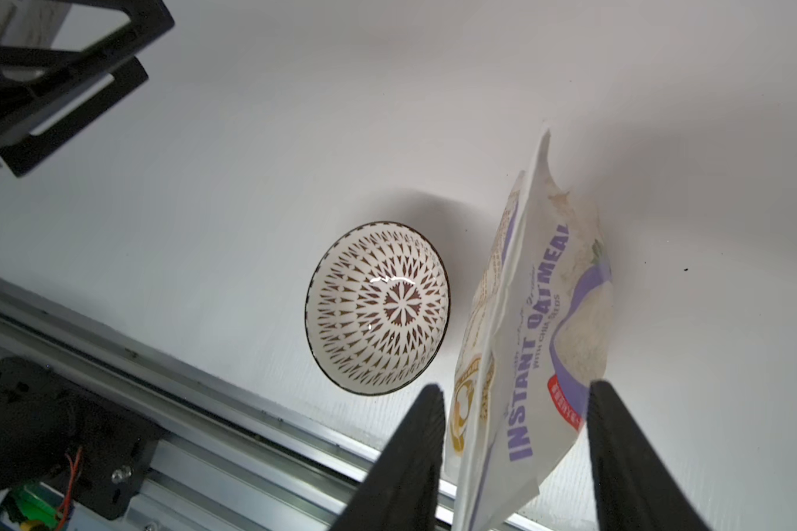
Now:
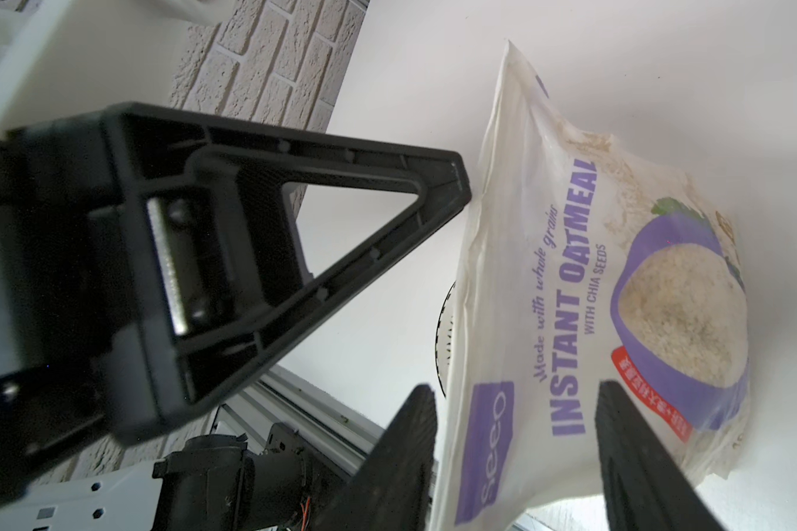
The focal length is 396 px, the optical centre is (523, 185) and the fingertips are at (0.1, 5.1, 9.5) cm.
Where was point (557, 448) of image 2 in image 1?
[514, 473]
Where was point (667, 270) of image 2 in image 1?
[588, 308]
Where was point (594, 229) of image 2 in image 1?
[553, 281]
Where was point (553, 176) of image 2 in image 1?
[541, 241]
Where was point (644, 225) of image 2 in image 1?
[583, 273]
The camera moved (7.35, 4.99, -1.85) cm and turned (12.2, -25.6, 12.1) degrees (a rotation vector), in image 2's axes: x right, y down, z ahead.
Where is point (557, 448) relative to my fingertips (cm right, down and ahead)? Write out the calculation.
Match in image 1: (514, 473)
Lens distortion: small
Without the rotation = (514, 473) rotated by (-12.2, 25.6, -12.1) degrees = (825, 664)
Disparity in x = 825 - 557 = 268 px
Pixels from centre = 825 - 523 = 302 px
Depth = (focal length * move right - pixels from centre * move ahead) / disparity = (396 * 7.35 - 302 * (-1.85)) / 268 = (2910.6 - (-558.7)) / 268 = 3469.3 / 268 = 12.9 cm
Right of the camera: about 1.1 cm
Down from the camera: about 8.0 cm
From the fingertips = (right, down, depth) - fingertips = (1.1, 8.0, 12.9) - (0.1, 5.1, 9.5) = (1.0, 2.9, 3.4) cm
If I closed now, would that point be between the fingertips? no
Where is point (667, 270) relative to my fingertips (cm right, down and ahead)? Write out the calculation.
Match in image 1: (588, 308)
Lens distortion: small
Without the rotation = (588, 308) rotated by (-12.2, 25.6, -12.1) degrees = (867, 407)
Disparity in x = 867 - 667 = 200 px
Pixels from centre = 867 - 523 = 344 px
Depth = (focal length * move right - pixels from centre * move ahead) / disparity = (396 * 7.35 - 344 * (-1.85)) / 200 = (2910.6 - (-636.4)) / 200 = 3547 / 200 = 17.7 cm
Right of the camera: about 6.5 cm
Down from the camera: about 3.6 cm
From the fingertips = (right, down, depth) - fingertips = (6.5, 3.6, 17.7) - (0.1, 5.1, 9.5) = (6.4, -1.5, 8.2) cm
If I closed now, would that point be between the fingertips? no
